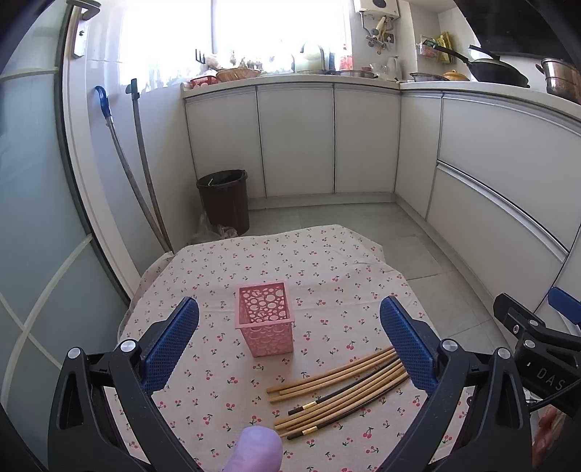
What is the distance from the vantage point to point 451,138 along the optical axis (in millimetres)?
677

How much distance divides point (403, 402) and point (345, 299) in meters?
0.23

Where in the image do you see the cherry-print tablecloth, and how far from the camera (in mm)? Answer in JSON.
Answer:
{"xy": [276, 254], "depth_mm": 537}

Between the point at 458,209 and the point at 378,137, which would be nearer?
the point at 458,209

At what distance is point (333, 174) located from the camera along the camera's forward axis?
1.24 metres

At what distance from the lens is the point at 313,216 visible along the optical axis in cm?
125.5

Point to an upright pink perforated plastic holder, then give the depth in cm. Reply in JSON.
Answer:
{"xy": [266, 322], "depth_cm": 26.5}

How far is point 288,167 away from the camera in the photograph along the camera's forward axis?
1202 mm

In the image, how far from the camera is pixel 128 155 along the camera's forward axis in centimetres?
56.6

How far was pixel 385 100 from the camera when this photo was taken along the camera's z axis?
0.99 meters

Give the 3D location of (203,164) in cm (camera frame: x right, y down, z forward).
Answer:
(-49.1, -41.0, 115.6)

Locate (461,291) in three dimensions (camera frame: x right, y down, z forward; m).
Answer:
(0.687, 0.218, 0.687)

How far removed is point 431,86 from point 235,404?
1217 mm

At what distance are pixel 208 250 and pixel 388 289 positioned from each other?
0.45 m

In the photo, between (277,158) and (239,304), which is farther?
(277,158)

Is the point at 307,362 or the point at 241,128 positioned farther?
the point at 241,128

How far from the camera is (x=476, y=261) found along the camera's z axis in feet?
2.07

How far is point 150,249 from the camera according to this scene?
2.316 feet

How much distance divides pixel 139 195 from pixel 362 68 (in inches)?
66.29
